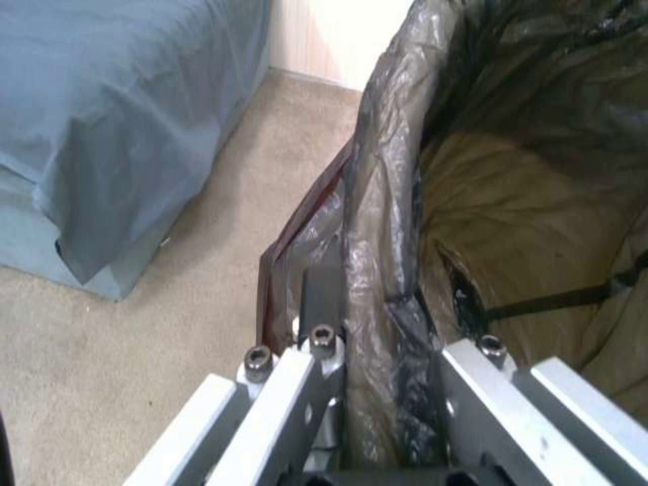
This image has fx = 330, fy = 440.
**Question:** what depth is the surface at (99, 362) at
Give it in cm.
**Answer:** Roughly 48.6 centimetres.

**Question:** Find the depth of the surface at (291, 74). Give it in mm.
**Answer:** Somewhere near 1076 millimetres.

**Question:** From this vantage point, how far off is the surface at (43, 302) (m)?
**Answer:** 0.523 metres.

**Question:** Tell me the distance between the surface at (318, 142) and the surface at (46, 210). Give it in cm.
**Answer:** My estimate is 63.7 centimetres.

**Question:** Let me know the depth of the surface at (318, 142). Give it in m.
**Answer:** Maybe 0.884 metres.

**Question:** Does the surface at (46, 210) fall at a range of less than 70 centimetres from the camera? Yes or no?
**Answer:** yes

